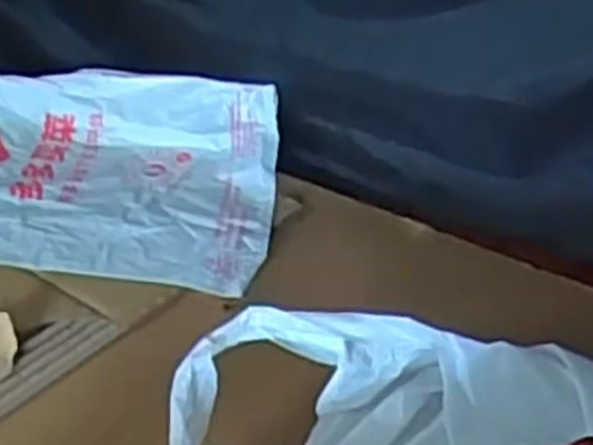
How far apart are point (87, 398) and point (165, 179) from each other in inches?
9.43

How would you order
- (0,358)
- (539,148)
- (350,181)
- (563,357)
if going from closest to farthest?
(563,357) → (0,358) → (539,148) → (350,181)

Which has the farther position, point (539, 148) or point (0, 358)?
point (539, 148)

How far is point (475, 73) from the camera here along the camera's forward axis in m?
0.666

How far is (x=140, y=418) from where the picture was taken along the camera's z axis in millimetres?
526

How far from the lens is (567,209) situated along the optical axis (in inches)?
26.30

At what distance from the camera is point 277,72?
29.51 inches

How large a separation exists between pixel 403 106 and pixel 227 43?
152 millimetres

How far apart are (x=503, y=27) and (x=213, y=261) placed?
0.247 metres

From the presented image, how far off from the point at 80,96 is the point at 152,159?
0.086 meters

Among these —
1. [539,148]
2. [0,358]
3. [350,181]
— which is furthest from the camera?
[350,181]

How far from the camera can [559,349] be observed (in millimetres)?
469

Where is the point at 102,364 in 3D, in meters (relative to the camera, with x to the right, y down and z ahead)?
(-0.114, 0.083, 0.552)

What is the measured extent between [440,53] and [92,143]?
0.948ft

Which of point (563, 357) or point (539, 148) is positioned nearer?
point (563, 357)

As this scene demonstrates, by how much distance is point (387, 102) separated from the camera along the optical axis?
71.0cm

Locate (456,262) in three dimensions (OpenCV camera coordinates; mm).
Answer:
(109, 27, 672)

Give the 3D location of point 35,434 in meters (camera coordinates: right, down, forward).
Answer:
(-0.141, 0.114, 0.505)

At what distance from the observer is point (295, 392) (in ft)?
1.798

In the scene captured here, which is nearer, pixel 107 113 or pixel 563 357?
pixel 563 357

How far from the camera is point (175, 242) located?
0.653m

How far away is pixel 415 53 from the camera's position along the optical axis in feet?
2.208

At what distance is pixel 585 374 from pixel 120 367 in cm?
25.4
